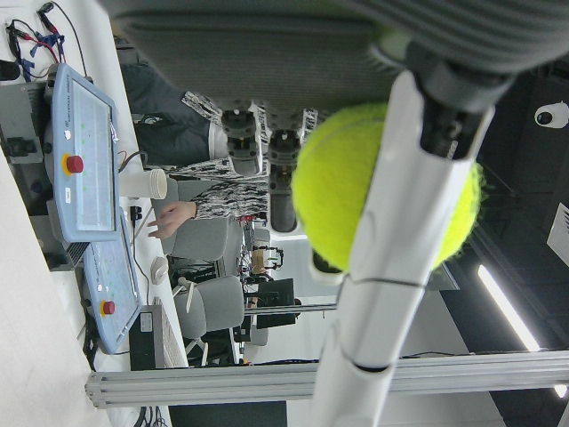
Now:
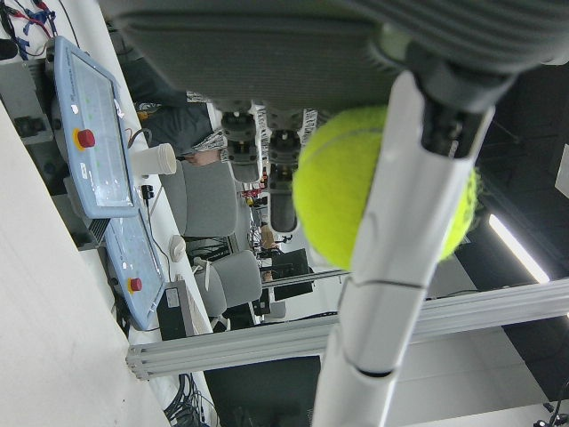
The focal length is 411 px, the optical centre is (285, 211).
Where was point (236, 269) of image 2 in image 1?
[221, 292]
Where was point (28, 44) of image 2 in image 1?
[32, 65]
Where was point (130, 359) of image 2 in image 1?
[89, 387]
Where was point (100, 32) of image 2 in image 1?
[108, 55]
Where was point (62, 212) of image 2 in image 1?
[40, 232]
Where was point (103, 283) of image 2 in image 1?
[75, 304]
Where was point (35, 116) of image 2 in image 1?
[27, 137]
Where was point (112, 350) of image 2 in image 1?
[71, 377]
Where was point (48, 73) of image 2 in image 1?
[47, 98]
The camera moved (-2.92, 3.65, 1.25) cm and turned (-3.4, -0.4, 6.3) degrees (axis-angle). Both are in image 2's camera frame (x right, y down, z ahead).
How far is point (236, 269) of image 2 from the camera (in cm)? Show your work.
Match in image 1: (221, 292)
Lens distortion: small
Corrected for the turn = (221, 292) rotated by (3.4, 0.4, -6.3) degrees = (232, 273)
Parallax in x = 232 - 236 = -4 px, too small to triangulate
Estimated depth: about 256.5 cm
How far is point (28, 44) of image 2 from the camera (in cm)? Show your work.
Match in image 1: (32, 65)
Lens distortion: small
Corrected for the turn = (32, 65) rotated by (3.4, 0.4, -6.3) degrees = (15, 67)
Parallax in y = 67 - 44 = 23 px
Pixels from centre = 67 - 211 = -144 px
Depth = (focal length * move down - pixels from centre * move ahead) / parallax = (411 * 3.65 - (-144) * 1.25) / 23 = (1500.15 - (-180)) / 23 = 1680.15 / 23 = 73.0 cm
